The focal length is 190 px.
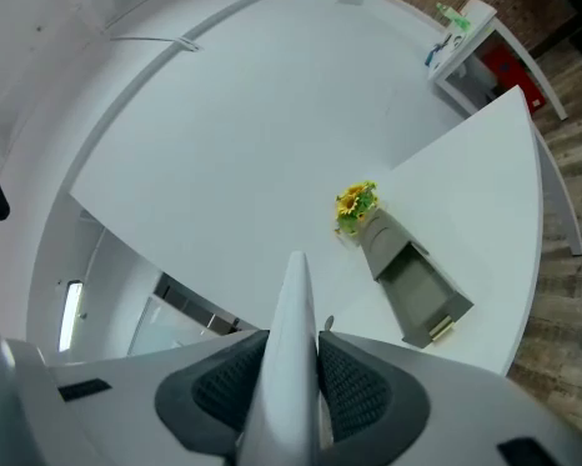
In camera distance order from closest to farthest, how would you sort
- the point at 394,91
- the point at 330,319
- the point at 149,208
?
the point at 330,319 → the point at 149,208 → the point at 394,91

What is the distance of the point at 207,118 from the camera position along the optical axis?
2.455ft

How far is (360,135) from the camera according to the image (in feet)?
2.65

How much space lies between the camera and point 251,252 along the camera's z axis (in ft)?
2.30

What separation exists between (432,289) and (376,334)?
17.0 centimetres

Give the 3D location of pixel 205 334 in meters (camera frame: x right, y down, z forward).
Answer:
(-1.338, 1.564, 2.557)

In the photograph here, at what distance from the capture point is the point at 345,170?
30.63 inches

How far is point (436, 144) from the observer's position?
514 millimetres

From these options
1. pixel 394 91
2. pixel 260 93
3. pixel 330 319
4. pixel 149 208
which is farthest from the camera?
pixel 394 91

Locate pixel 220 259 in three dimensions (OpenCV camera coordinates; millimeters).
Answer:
(-269, 99, 687)

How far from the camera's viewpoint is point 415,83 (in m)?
0.91

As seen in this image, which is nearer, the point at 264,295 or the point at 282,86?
the point at 264,295

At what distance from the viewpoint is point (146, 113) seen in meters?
0.73

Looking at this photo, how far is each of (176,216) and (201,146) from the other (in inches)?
12.44

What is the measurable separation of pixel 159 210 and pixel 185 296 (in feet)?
9.21

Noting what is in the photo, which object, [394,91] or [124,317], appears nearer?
[394,91]

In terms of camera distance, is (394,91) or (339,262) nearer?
(339,262)

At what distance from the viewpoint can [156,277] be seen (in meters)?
2.50

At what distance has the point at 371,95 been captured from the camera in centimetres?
85.1

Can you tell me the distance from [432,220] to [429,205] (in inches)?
2.43

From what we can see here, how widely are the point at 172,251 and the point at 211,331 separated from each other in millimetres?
2511

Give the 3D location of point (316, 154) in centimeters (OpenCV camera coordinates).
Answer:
(10.9, -33.9, 77.3)

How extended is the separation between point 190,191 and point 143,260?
2646mm
